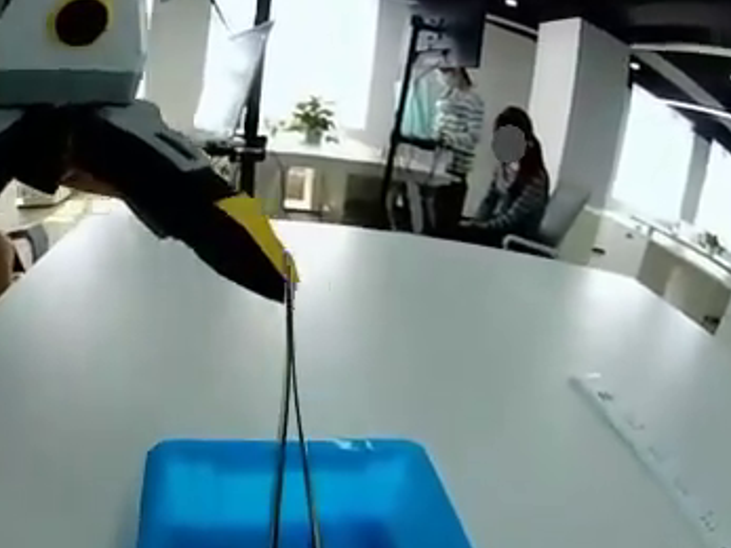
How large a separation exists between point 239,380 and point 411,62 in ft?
6.127

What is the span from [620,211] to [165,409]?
4.868 metres

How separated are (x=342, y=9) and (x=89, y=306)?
13.909ft

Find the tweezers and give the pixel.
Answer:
(291,346)

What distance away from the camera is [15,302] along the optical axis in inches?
13.30

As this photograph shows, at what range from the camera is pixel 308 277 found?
0.511 m

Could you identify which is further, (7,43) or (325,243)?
(325,243)

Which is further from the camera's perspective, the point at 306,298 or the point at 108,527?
the point at 306,298

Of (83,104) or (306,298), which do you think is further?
(306,298)

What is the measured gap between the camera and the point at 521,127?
2.000m

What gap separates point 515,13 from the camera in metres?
3.898

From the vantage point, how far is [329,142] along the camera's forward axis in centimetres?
313.8

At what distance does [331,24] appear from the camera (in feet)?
12.256

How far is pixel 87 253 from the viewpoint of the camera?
0.479m

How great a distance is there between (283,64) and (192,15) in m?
1.044

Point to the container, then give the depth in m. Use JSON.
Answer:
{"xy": [213, 500], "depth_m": 0.166}

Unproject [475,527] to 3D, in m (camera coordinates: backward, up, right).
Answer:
(-0.210, -0.134, 0.065)

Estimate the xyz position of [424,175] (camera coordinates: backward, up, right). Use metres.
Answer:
(-2.302, 0.520, 0.316)

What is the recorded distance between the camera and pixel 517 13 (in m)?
3.880
